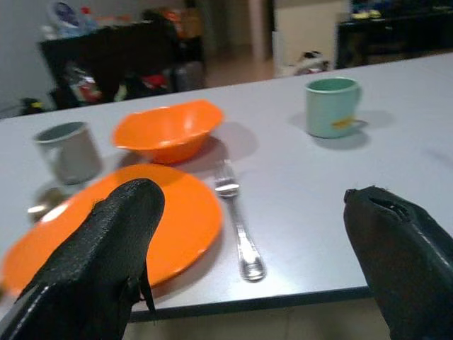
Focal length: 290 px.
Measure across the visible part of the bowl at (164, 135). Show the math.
Physical span ≈ 15.2 cm
Edges: (115, 145), (218, 125)
Span in the image = √((218 - 115)² + (145 - 125)²) = 105 px
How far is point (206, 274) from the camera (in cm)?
27.3
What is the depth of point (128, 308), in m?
0.073
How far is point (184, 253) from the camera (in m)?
0.283
